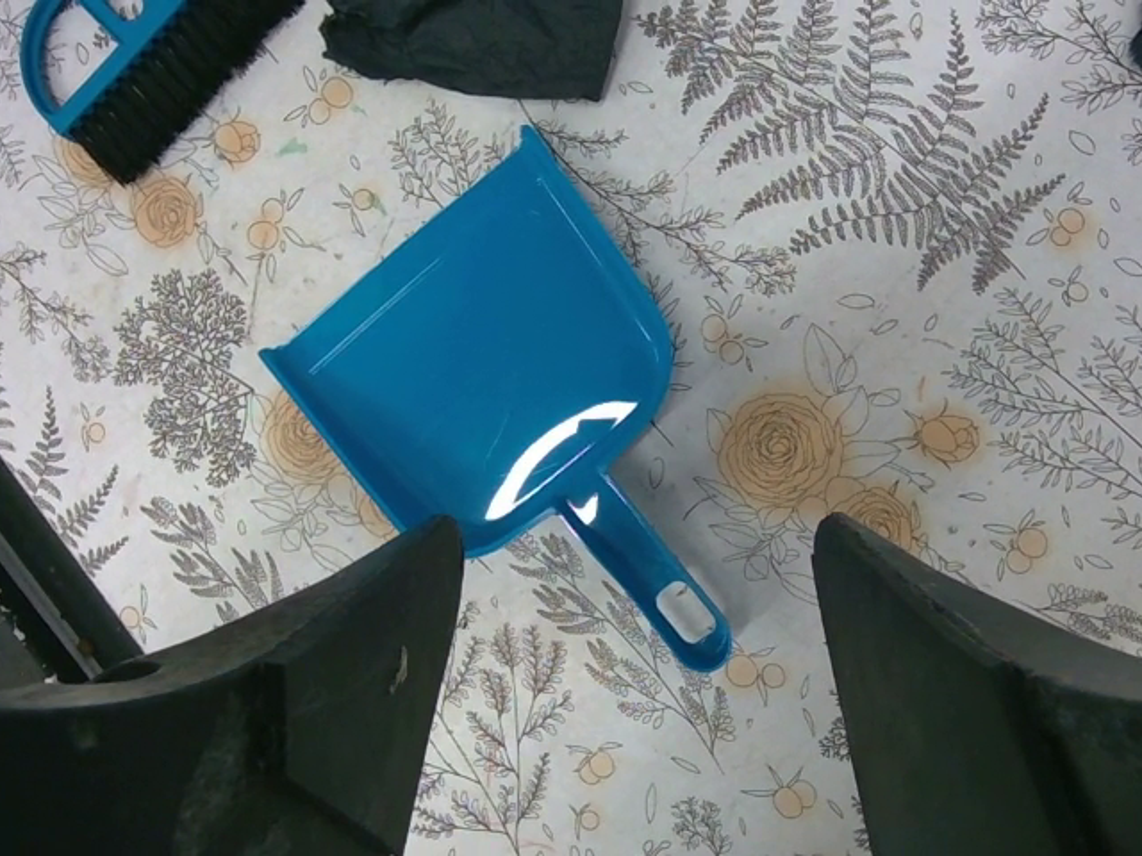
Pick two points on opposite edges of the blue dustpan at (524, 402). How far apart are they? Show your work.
True size ≈ 18.6 cm
Edge pixels: (399, 246), (727, 653)
Size in the image = sqrt((727 - 399)^2 + (653 - 246)^2) = 523 px
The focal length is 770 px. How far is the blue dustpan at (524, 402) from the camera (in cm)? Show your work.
Distance = focal length * true size / size in the image = 770 * 18.6 / 523 = 27.4 cm
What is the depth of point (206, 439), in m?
0.294
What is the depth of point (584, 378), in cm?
27.5
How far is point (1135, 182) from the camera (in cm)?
25.7
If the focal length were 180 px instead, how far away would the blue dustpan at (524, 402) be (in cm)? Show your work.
Distance = focal length * true size / size in the image = 180 * 18.6 / 523 = 6.4 cm
